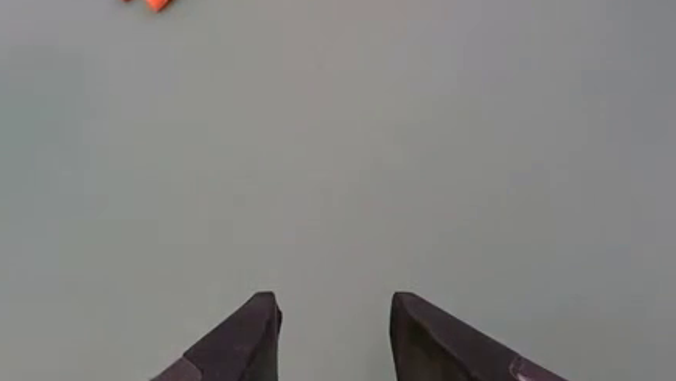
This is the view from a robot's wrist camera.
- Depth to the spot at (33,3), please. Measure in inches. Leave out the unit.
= 10.1
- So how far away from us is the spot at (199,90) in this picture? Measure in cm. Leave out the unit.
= 22.7
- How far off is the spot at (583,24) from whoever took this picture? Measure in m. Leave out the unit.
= 0.228
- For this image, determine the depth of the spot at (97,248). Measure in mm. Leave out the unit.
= 199
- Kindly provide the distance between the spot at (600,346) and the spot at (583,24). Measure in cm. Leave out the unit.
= 13.4
